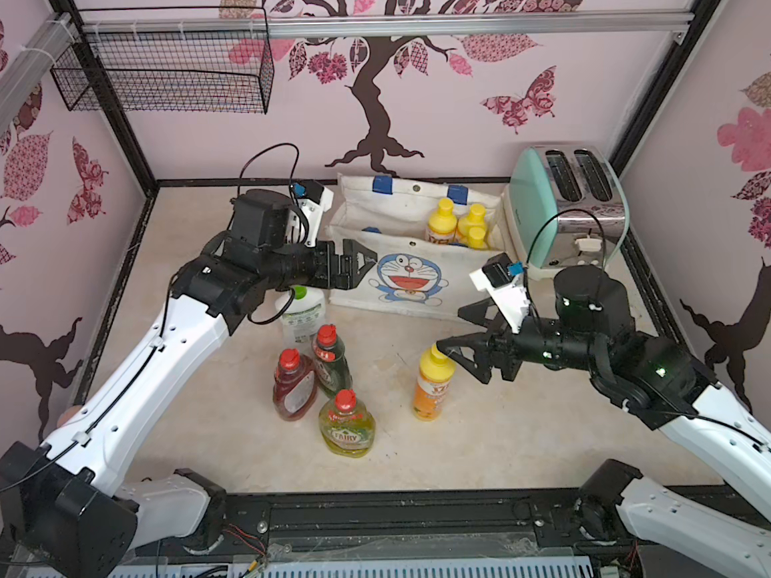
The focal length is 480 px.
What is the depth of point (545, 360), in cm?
58.3
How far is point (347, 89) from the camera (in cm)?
109.4
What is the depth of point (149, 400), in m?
0.44
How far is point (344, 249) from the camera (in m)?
0.65
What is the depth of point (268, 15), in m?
0.93
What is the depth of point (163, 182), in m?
1.28
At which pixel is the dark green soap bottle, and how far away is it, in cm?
(331, 365), 78.2 cm
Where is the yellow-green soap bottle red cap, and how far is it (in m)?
(348, 425), 0.727 m
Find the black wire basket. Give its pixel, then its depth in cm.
(203, 73), 81.5 cm
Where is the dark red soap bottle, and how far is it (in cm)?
(296, 384), 77.3 cm
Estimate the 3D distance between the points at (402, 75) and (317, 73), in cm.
18.7
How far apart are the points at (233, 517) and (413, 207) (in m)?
0.60
